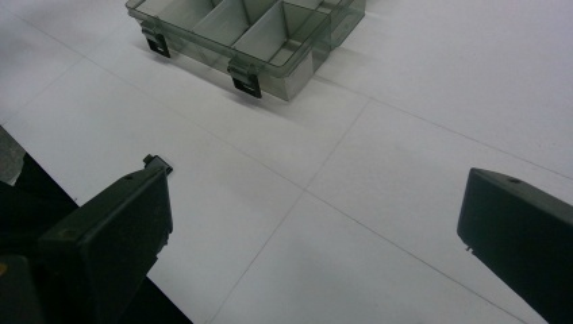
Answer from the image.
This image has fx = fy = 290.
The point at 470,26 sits 10in from the camera.
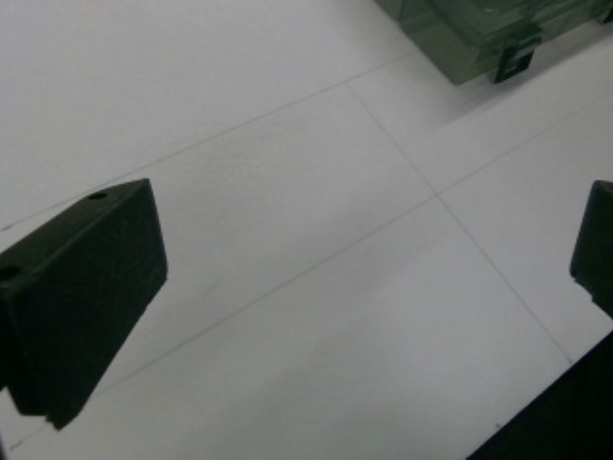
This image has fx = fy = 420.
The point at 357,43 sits 11in from the camera.
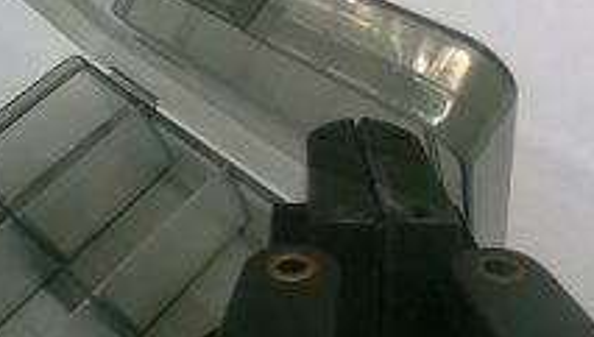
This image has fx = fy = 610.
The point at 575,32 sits 11in from the camera.
